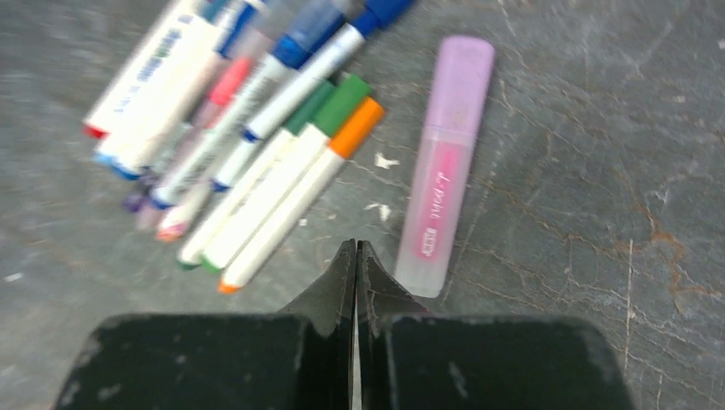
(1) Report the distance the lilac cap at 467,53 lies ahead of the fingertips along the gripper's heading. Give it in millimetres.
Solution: 68
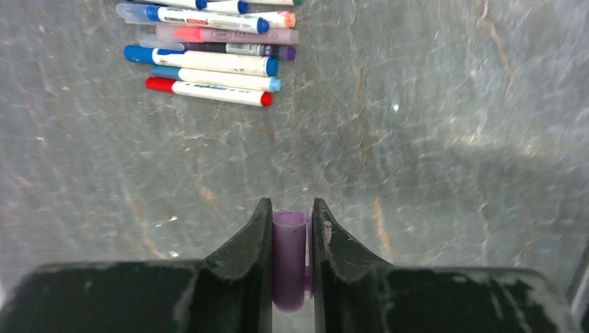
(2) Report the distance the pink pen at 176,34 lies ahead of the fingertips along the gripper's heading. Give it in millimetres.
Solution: 163
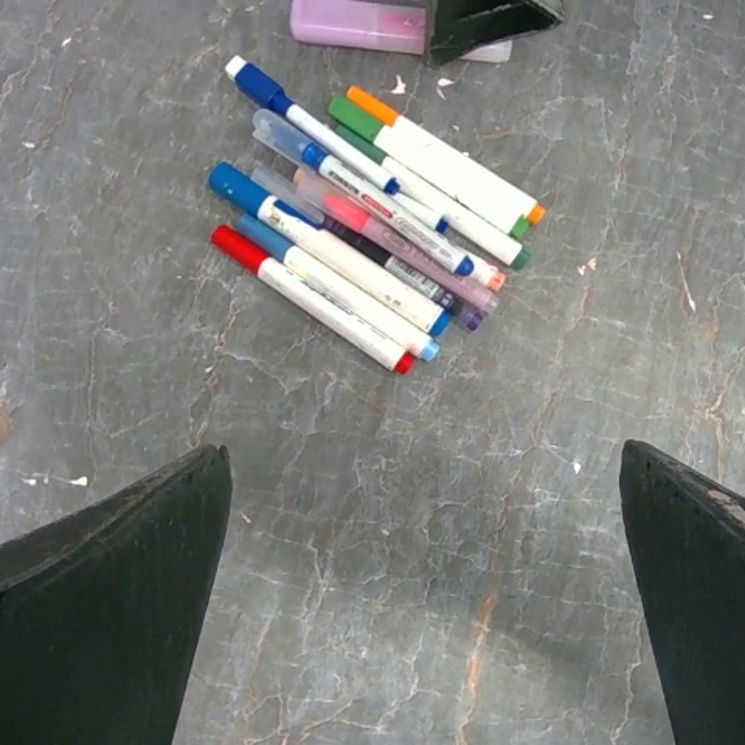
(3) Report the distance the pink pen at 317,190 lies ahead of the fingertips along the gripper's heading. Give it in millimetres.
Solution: 208
